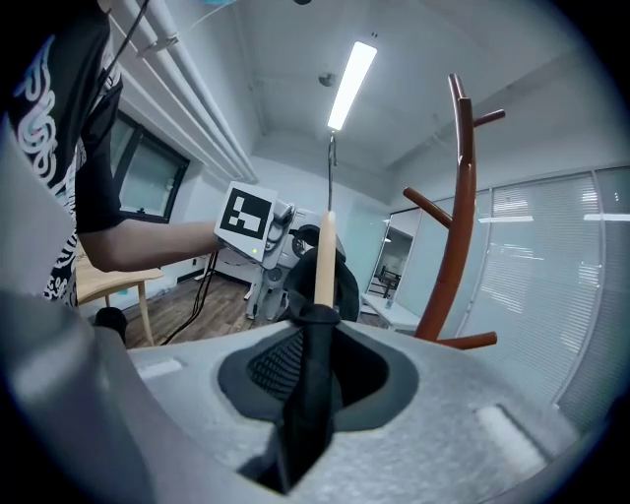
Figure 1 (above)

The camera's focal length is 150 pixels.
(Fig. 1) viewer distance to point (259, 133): 243 centimetres
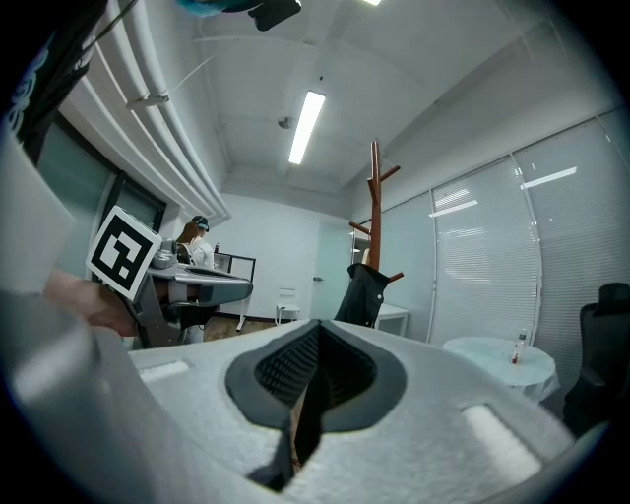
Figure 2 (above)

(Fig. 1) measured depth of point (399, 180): 274 centimetres
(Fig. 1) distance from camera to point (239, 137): 191 centimetres
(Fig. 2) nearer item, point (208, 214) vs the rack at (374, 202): The rack at (374, 202)
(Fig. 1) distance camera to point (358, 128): 208 centimetres
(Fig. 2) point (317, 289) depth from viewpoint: 312 centimetres
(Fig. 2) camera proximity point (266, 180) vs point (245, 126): Point (245, 126)
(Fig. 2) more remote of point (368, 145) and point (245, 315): Point (245, 315)
